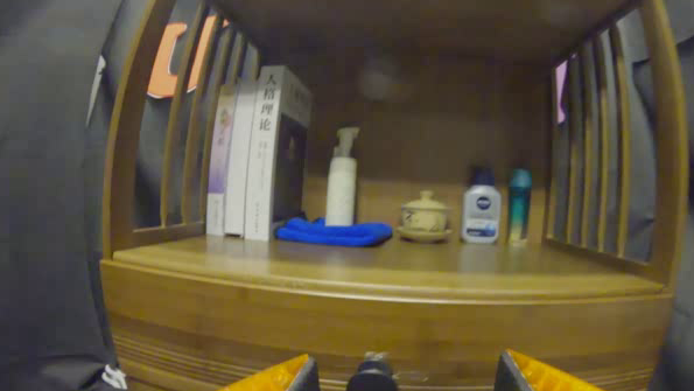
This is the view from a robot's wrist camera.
Looking through the camera, the drawer at (388, 343) is about 265 millimetres away.
Between the surface at (303, 333) and the surface at (414, 109), the one that lies farther from the camera is the surface at (414, 109).
The z-distance from the camera to the surface at (326, 234) is 491 millimetres.
Along the camera's viewing axis, the surface at (386, 339) is 266 millimetres out.
The camera depth at the surface at (665, 379) is 547 millimetres.
The z-distance from the camera to the surface at (531, 200) is 579 millimetres.
